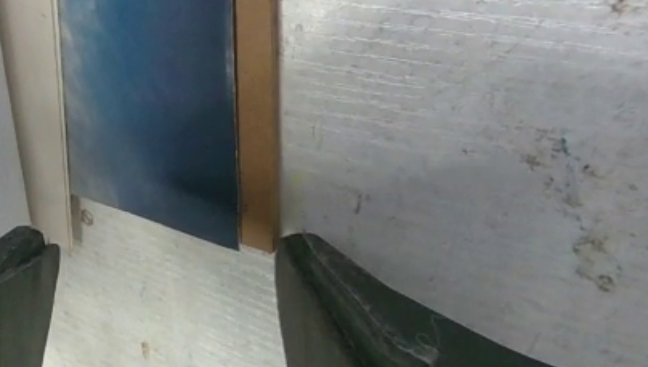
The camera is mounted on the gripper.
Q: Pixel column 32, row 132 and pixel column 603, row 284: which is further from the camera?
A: Comparing how far pixel column 32, row 132 and pixel column 603, row 284 are from the camera, the farther is pixel column 32, row 132.
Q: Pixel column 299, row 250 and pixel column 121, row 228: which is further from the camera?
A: Comparing how far pixel column 299, row 250 and pixel column 121, row 228 are from the camera, the farther is pixel column 121, row 228.
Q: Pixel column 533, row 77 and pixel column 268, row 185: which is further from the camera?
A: Comparing how far pixel column 533, row 77 and pixel column 268, row 185 are from the camera, the farther is pixel column 268, row 185.
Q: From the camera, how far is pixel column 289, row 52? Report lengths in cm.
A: In camera coordinates, pixel column 289, row 52 has a depth of 13.3 cm.
